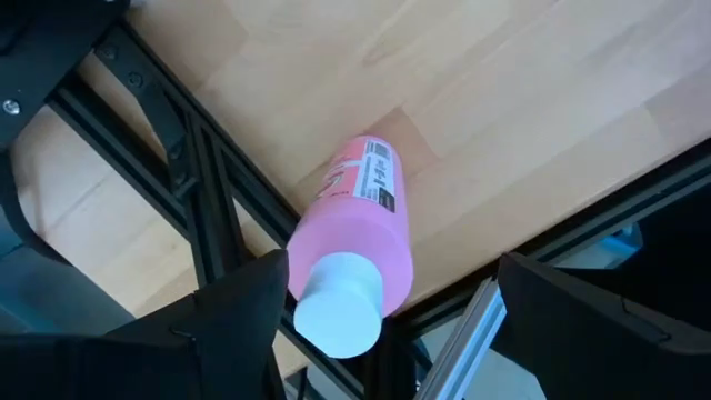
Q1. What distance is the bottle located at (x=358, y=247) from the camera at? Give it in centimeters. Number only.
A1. 12.4

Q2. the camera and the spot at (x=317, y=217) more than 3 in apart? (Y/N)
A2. Y

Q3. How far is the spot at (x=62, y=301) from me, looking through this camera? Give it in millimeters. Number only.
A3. 1337

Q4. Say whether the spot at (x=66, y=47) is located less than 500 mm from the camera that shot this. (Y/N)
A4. Y

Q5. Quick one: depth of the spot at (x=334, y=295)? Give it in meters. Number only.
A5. 0.105

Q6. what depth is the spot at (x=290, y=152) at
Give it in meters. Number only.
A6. 0.258

